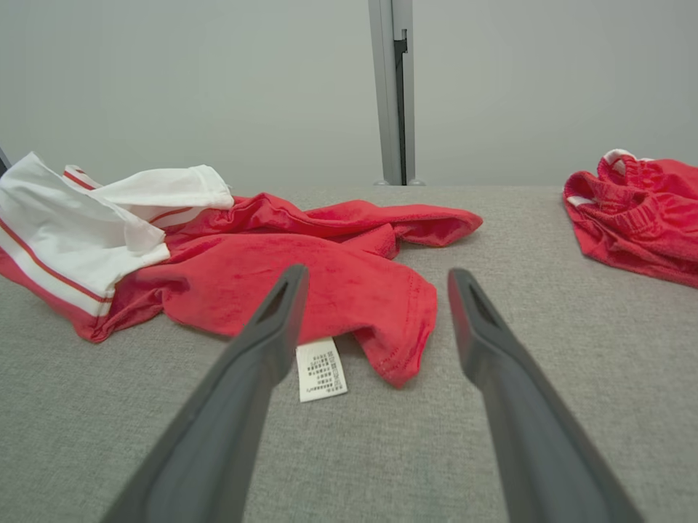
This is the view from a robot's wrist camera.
For the point at (667, 181) and the point at (566, 277), which is farther from the camera? Answer: The point at (667, 181) is more distant.
Where along the depth axis is the point at (602, 224), counting from the camera? Answer: It's roughly 248 mm from the lens.
Estimate how far from the lens the point at (683, 45) is. Answer: Estimated at 451 mm.
Estimate depth: the point at (81, 500). Answer: Depth: 165 mm.
How far away does the point at (432, 447) sit from the point where this was shot? Answer: That's 157 mm.
Depth of the point at (362, 237) from the viewer? Answer: That's 249 mm.
I need the actual distance from the point at (602, 224) to the point at (566, 277), not the on-screen one. Answer: 59 mm
